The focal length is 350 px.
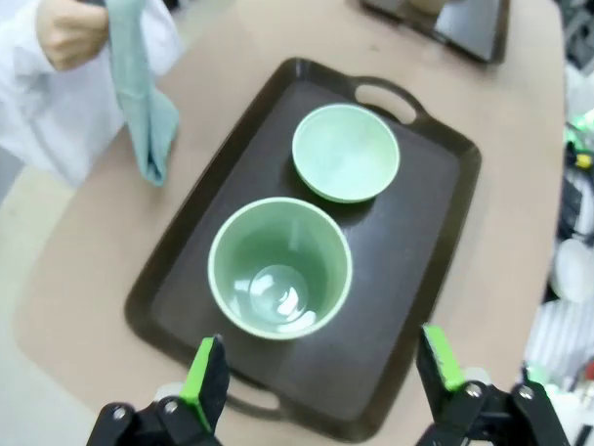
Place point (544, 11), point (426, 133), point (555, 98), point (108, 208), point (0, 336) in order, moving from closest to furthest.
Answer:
point (108, 208) < point (426, 133) < point (555, 98) < point (544, 11) < point (0, 336)

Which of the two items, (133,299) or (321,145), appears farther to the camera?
(321,145)

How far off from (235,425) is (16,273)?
142.0 centimetres

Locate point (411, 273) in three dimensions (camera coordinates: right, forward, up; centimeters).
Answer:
(12.8, 38.0, -5.6)

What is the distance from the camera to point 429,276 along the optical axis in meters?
0.374

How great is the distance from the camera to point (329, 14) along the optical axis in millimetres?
507

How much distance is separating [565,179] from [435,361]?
731mm

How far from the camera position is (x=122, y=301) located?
0.352 metres

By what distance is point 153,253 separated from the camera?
1.123 ft

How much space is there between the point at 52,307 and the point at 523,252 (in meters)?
0.592

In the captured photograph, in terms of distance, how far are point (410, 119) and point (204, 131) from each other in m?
0.269

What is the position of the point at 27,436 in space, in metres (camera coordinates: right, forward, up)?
(-1.071, 0.926, -0.848)

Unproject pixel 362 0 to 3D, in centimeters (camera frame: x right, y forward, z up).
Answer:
(10.8, 49.6, 36.3)

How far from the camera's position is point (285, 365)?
342mm

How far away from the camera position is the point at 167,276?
1.190ft

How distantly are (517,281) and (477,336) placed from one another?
9.4 centimetres

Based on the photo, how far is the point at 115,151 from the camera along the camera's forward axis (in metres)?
0.408

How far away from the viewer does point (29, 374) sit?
1.001 meters

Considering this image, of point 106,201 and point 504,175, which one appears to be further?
point 504,175

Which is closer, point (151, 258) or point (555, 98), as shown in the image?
point (151, 258)

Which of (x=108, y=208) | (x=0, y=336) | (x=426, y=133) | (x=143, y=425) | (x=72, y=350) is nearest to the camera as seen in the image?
(x=143, y=425)

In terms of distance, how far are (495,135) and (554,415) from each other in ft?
1.577

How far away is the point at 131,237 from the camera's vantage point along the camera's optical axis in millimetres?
375
